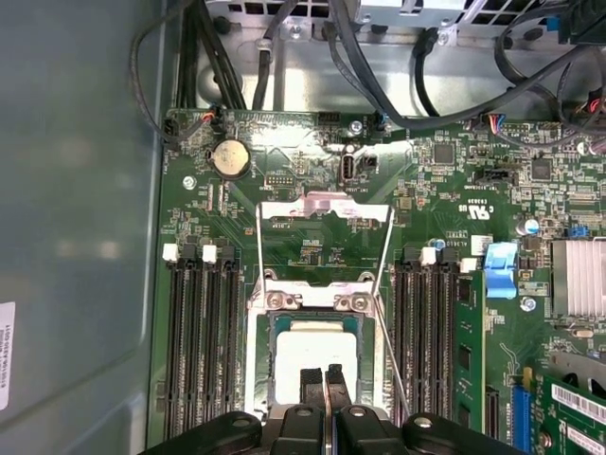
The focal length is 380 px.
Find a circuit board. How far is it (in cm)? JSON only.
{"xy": [421, 201], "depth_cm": 21.5}
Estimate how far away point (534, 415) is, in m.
0.194
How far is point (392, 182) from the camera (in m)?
0.216
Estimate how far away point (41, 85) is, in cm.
11.5
